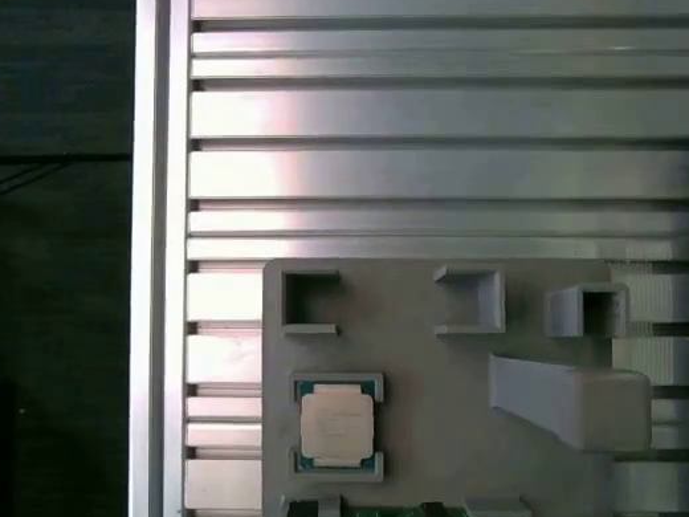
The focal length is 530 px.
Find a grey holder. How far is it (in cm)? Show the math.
Position in the image: (596, 410)
Edge pixels: (565, 442), (574, 368)
Size in the image = √((574 − 565)² + (442 − 368)²) = 75 px
Physical size ≈ 2.7 cm
Distance = focal length × physical size ÷ size in the image = 530 × 2.7 ÷ 75 = 19.1 cm
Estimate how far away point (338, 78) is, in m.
0.342
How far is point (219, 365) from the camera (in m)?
0.339
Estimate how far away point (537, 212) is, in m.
0.336
